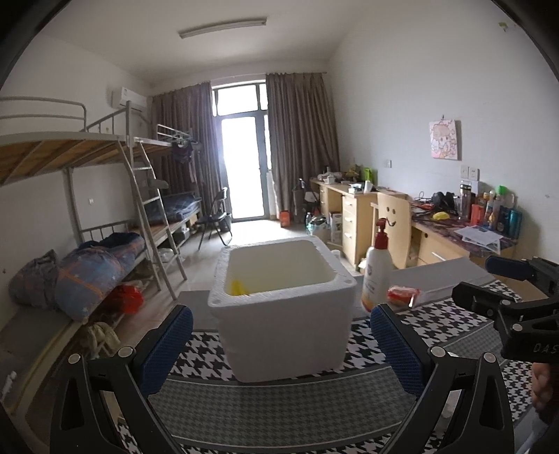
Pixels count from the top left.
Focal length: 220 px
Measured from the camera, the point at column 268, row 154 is 364 centimeters away.
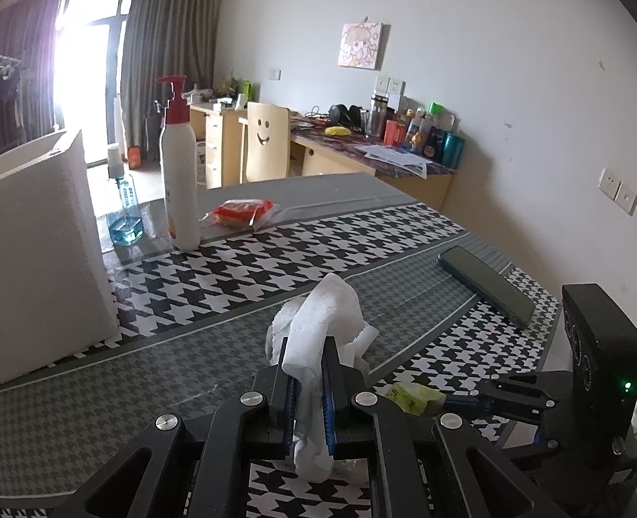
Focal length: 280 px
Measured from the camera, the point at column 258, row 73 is 205 centimeters away.
